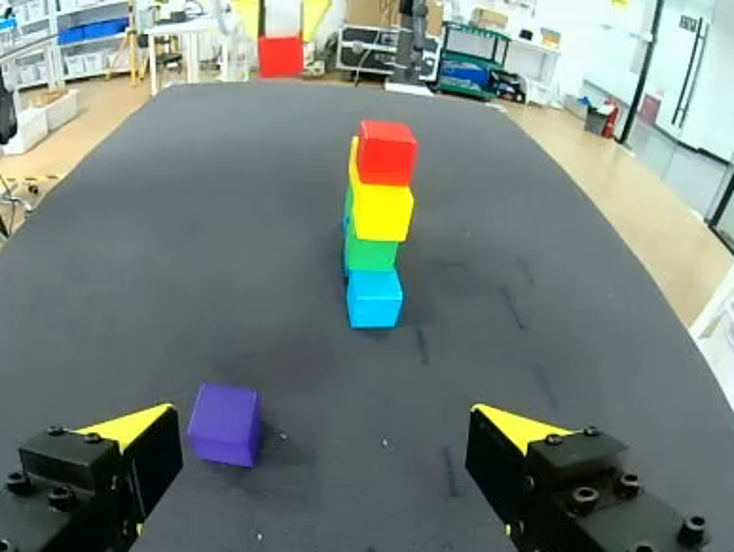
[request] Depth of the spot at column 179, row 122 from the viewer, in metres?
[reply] 0.508
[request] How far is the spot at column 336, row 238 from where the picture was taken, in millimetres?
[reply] 343
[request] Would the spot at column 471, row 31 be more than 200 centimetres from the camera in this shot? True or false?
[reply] True
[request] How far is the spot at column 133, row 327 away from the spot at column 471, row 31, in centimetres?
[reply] 440.6
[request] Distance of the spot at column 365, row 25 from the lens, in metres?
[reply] 3.302
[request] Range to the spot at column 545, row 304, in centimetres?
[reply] 31.3
